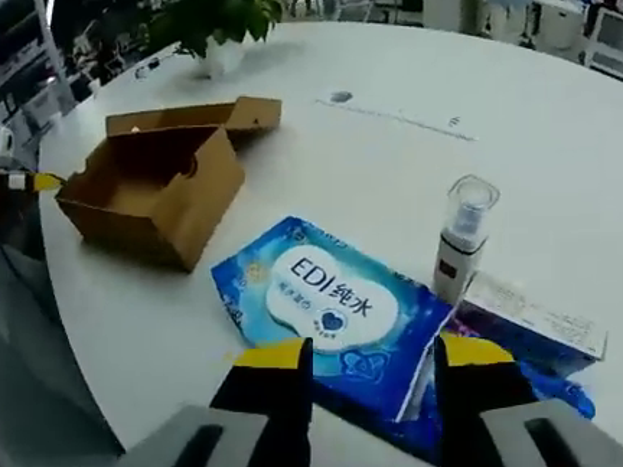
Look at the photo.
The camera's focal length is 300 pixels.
(1) If you measured straight from the small spray bottle near 463,235 to pixel 381,0 with a ruler, what would you get, in centimeters? Answer in JSON.
Solution: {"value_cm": 446.5}
(2) If you measured straight from the flat white carton near 532,314 to pixel 470,120 with a ruler, what would you get, in centimeters? Answer in JSON.
Solution: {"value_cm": 36.0}
(3) If you measured straight from pixel 201,273 to pixel 133,114 with a ruler, what would you get, in centimeters? Answer in JSON.
Solution: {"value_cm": 38.6}
(4) If you measured straight from pixel 180,379 to pixel 351,101 with a ruler, what would you get, in centimeters? Answer in JSON.
Solution: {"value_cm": 49.1}
(5) Please verify whether the lens is less than 8.4 centimetres from the small spray bottle near 463,235. Answer in JSON.
Solution: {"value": false}
(6) What is the distance between the camera and pixel 470,120, in centimeters? Answer in JSON.
Solution: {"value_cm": 40.6}
(7) How much distance separates the camera from pixel 133,114, in centimeters? Answer in JSON.
Solution: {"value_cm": 48.8}
(8) how much further back is pixel 201,273 compared to the flat white carton near 532,314
Use centimeters. Answer in JSON.
Solution: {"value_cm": 16.8}
